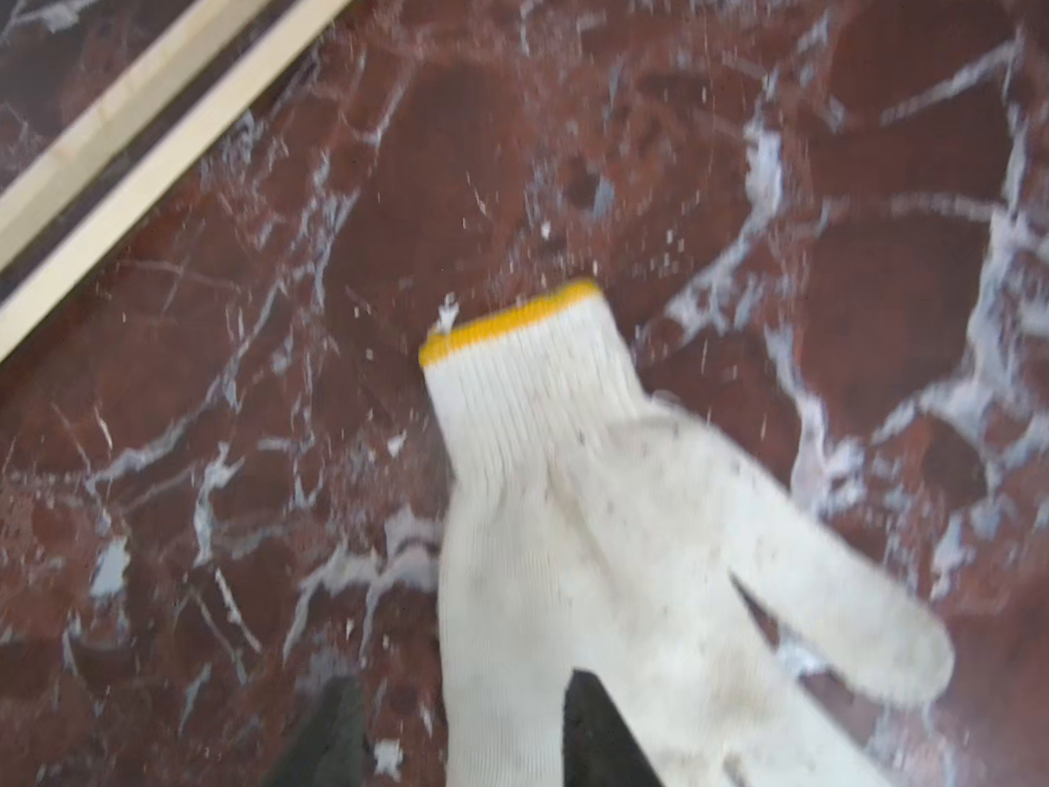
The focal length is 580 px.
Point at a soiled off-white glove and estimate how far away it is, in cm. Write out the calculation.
Pixel: (615, 516)
Opposite edges: (439, 603), (895, 584)
Size in pixels = sqrt((895 - 439)^2 + (603 - 584)^2) = 456 px
Real size ≈ 13.9 cm
Depth = focal length * real size / size in pixels = 580 * 13.9 / 456 = 17.7 cm
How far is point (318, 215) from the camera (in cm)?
25.5
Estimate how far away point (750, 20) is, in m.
0.244
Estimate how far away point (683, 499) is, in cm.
18.4
